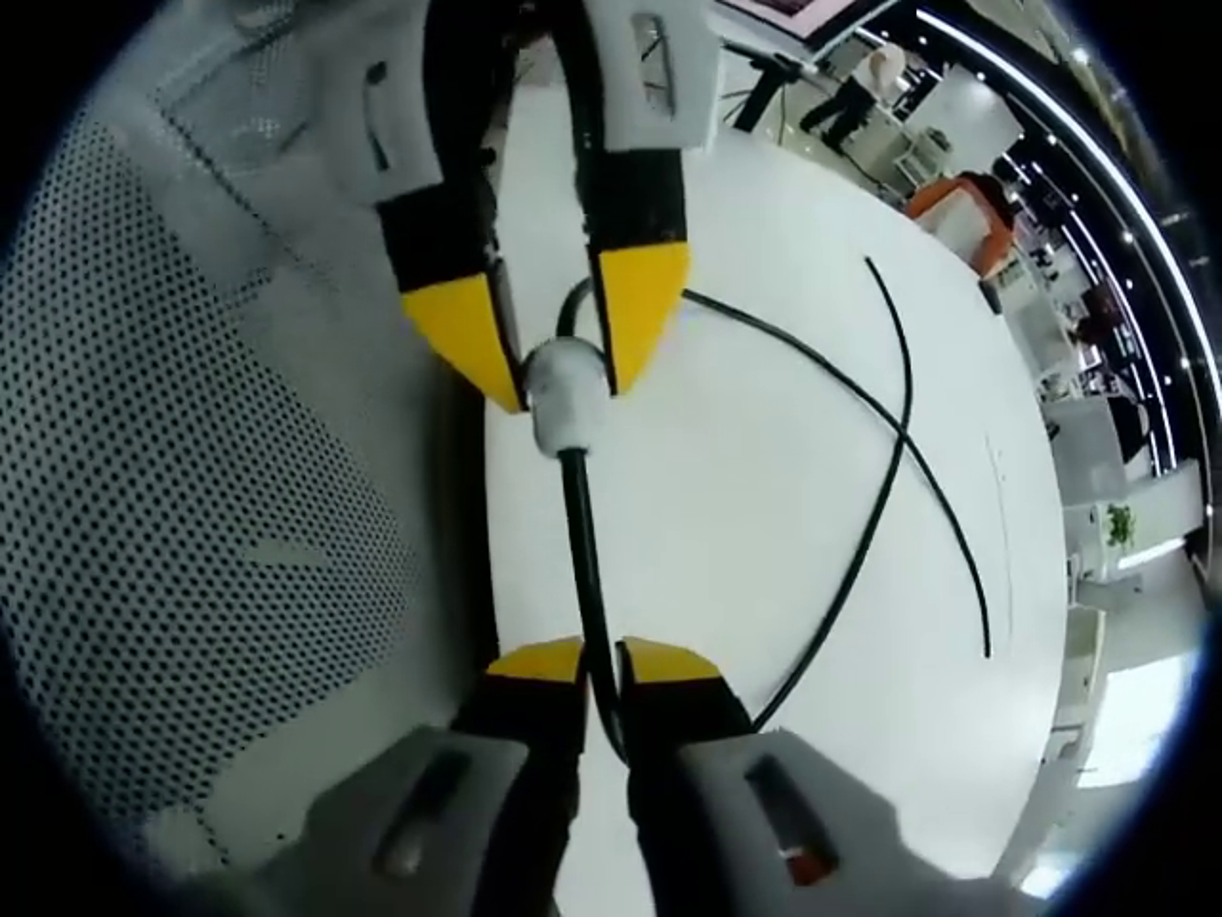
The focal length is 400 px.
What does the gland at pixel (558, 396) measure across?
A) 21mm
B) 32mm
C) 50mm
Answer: A
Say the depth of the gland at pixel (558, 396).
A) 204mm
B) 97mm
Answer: B
